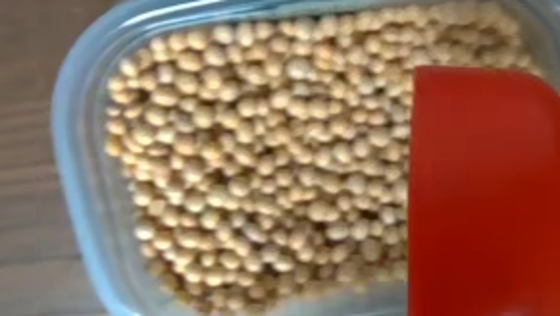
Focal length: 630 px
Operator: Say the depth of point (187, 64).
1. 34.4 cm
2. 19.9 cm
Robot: 2.
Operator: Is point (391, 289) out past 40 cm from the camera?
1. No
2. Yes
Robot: 1.
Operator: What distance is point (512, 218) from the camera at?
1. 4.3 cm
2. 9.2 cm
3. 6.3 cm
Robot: 2.
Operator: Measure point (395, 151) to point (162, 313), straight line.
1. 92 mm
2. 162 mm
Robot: 1.
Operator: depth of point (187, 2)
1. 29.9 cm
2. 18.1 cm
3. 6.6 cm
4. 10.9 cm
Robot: 2.
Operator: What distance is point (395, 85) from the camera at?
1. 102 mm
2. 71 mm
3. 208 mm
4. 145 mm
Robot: 3.
